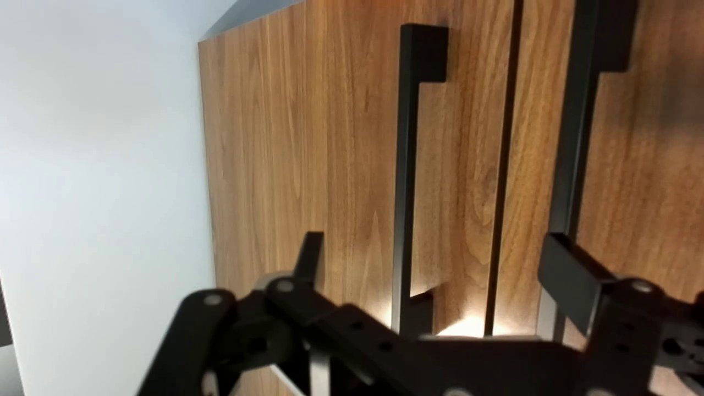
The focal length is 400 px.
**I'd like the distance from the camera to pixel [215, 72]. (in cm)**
64.3 cm

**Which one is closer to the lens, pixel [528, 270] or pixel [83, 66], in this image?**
pixel [528, 270]

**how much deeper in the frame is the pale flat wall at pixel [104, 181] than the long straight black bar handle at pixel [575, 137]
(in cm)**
49.1 cm

